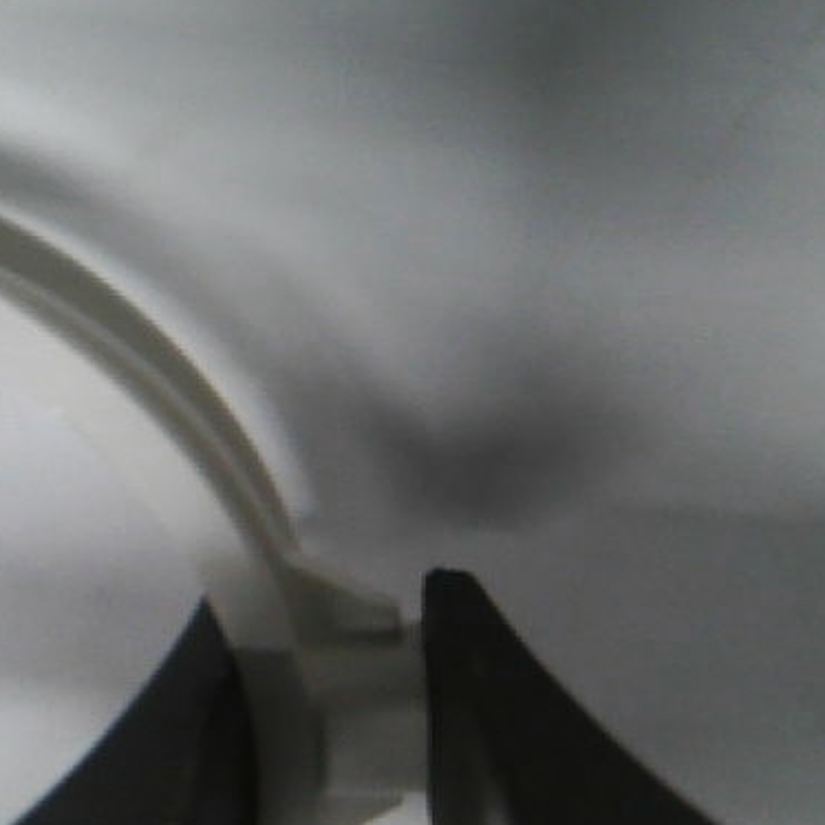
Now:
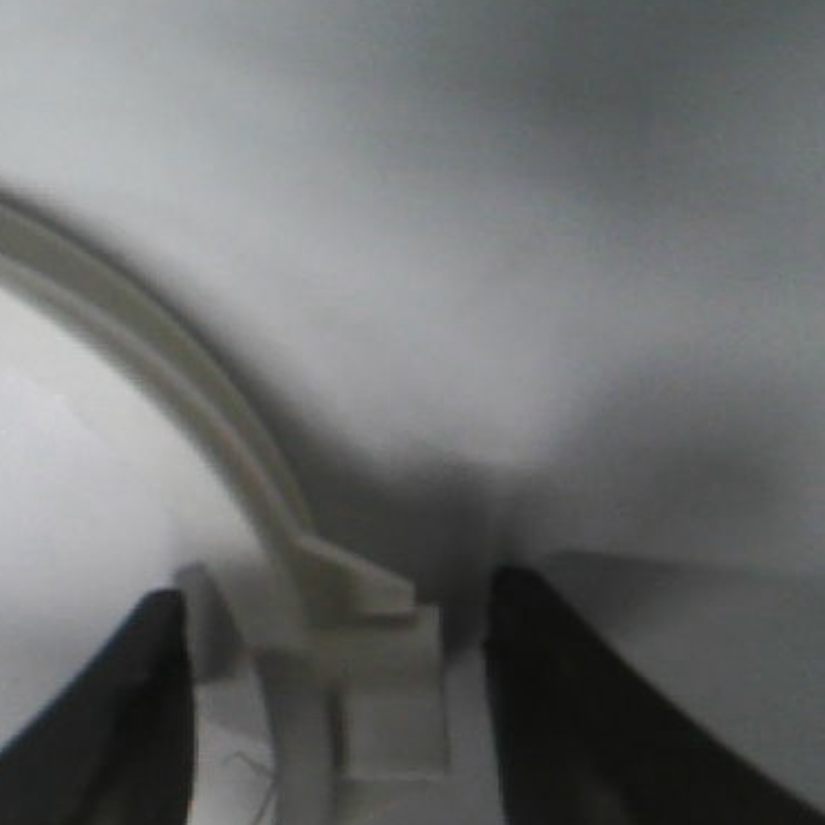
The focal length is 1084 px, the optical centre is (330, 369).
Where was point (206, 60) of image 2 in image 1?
out of view
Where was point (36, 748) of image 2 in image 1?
on the gripper
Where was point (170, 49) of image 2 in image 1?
out of view
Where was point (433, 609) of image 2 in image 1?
moved
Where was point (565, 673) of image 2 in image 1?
on the gripper
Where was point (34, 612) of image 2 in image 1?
out of view
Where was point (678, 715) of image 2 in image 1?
on the gripper
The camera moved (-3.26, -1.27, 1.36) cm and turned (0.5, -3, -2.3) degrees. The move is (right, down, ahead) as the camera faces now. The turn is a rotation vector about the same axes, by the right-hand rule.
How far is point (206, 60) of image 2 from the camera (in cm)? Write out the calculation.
Same point in image 1: out of view, so can't triangulate
Estimated depth ≈ 10.5 cm
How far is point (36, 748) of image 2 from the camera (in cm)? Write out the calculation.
Same point in image 1: it moves with the camera, so can't triangulate
Estimated depth ≈ 8.2 cm
